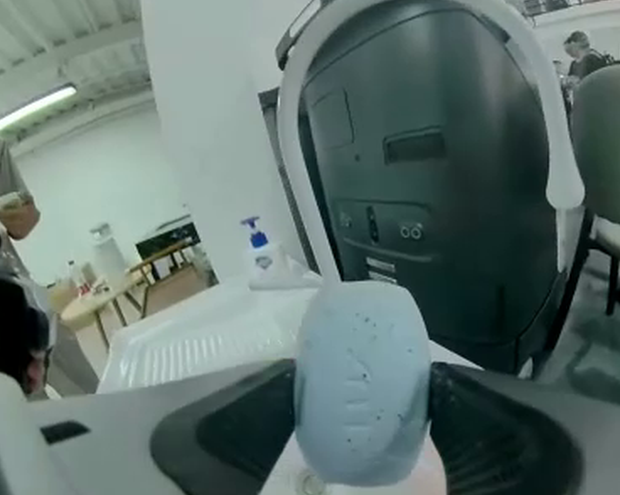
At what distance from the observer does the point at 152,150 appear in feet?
9.556

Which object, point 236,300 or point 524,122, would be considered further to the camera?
point 236,300

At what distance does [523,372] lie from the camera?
47.4 centimetres

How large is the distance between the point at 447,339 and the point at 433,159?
0.400m

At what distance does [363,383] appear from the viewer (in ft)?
0.269

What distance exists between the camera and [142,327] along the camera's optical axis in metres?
0.550

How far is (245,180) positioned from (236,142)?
0.317 ft

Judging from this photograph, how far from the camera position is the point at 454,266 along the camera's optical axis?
42.1 cm

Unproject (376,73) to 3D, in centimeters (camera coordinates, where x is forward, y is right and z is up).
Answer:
(39.0, 10.6, 31.4)

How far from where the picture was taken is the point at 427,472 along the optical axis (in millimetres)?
150

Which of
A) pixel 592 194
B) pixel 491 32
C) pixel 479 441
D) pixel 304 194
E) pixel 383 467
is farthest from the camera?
pixel 592 194

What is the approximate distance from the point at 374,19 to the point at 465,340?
66.7cm

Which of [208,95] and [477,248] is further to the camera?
[208,95]

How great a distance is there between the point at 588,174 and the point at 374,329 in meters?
0.580

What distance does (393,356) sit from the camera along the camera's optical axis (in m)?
0.084

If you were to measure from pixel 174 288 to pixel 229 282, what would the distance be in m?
0.757

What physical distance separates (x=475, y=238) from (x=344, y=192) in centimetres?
34.3

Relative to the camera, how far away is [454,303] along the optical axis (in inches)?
17.82

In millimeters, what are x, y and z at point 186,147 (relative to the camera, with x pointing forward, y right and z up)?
(560, -292, 226)

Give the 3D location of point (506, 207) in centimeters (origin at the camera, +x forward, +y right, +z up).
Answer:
(33.9, 32.2, 6.7)

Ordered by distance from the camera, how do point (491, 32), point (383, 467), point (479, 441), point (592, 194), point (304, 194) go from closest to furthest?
1. point (479, 441)
2. point (383, 467)
3. point (304, 194)
4. point (491, 32)
5. point (592, 194)

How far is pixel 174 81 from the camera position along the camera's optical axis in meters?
0.512

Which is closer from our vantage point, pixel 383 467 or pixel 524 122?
pixel 383 467
